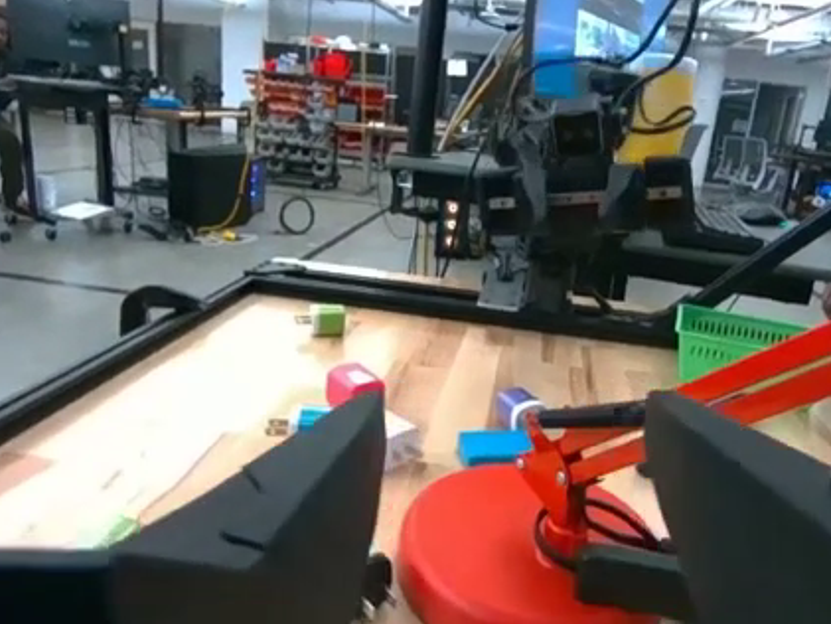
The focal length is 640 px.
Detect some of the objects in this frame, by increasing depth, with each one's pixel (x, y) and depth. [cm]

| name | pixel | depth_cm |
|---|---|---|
| blue block | [474, 447] | 45.6 |
| green plastic basket | [709, 340] | 62.2 |
| green block | [328, 320] | 67.4 |
| black standing desk | [60, 93] | 359.6 |

